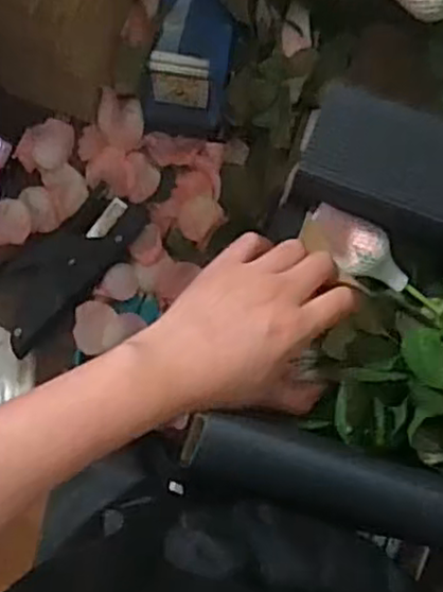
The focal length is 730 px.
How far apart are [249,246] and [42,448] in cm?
17.9

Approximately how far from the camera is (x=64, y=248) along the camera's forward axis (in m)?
0.602

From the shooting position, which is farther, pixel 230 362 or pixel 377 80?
pixel 377 80

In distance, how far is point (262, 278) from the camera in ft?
1.496

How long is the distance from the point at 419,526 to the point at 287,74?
36.0 cm

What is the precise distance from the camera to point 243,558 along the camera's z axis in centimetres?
42.5

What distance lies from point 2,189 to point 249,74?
22.0cm

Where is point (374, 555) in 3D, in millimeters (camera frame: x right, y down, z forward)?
(102, 174, 480)

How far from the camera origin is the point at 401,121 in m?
0.438

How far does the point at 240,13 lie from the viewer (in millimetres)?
603

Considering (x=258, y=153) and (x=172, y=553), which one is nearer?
(x=172, y=553)

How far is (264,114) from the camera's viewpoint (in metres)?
0.608

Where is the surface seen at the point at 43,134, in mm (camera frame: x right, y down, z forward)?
(-145, -131, 609)

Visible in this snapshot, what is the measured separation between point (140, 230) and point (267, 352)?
22.0 cm

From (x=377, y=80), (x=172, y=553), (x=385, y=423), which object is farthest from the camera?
(x=377, y=80)

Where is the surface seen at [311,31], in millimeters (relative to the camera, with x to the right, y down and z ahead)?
(73, -216, 624)

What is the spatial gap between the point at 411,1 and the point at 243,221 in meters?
0.202

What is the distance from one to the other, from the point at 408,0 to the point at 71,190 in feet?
0.969

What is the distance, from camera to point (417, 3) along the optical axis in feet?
1.797

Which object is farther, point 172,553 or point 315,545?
point 315,545

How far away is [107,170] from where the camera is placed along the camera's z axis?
616mm

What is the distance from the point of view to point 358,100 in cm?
43.9

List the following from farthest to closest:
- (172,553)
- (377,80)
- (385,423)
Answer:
(377,80) → (385,423) → (172,553)
